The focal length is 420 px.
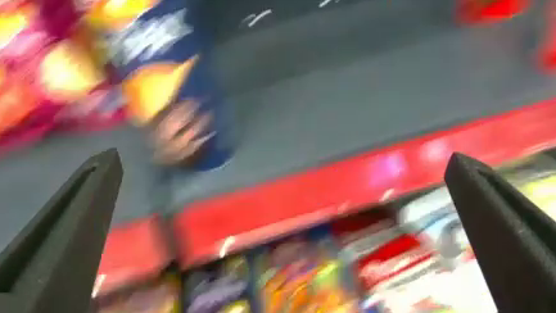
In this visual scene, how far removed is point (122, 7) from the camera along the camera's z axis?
25.3cm

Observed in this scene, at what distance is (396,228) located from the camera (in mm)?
745

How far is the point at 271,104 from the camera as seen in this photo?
40.6cm

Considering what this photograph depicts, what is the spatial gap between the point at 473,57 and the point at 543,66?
0.196 feet

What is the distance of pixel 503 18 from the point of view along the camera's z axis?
1.569ft

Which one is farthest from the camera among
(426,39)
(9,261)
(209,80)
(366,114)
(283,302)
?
(283,302)

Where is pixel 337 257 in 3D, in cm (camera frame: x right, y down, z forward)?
(10.0, 17.3, 71.0)

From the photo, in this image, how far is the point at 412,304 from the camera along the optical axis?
63.7cm

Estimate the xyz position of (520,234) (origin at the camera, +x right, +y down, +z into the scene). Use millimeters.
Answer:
(54, 17, 94)

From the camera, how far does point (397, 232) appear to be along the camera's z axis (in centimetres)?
73.7

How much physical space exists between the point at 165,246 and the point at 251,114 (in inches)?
5.89

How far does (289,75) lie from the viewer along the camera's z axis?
0.449 m

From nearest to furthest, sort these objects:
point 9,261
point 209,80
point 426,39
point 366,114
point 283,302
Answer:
point 9,261, point 209,80, point 366,114, point 426,39, point 283,302

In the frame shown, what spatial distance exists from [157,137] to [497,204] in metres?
0.261

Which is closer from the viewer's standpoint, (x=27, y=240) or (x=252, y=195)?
(x=27, y=240)

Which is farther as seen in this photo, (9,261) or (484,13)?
(484,13)

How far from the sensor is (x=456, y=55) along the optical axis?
42.8 centimetres

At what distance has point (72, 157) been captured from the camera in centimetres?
39.0

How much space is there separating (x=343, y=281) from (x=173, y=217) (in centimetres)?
44.0

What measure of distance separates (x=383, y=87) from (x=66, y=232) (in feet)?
1.157

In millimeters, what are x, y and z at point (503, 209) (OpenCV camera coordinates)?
(54, 13, 102)

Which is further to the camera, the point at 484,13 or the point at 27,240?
the point at 484,13

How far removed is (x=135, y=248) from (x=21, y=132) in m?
0.220
